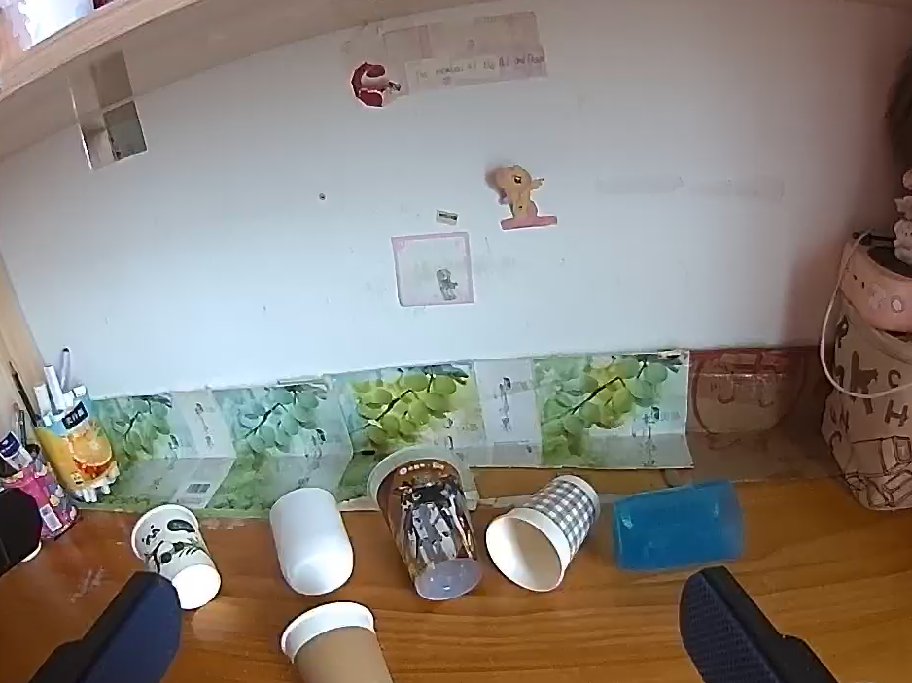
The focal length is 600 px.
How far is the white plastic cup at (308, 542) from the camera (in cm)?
52.5
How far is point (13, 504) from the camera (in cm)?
12.9
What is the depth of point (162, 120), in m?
0.508
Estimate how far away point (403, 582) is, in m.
0.505
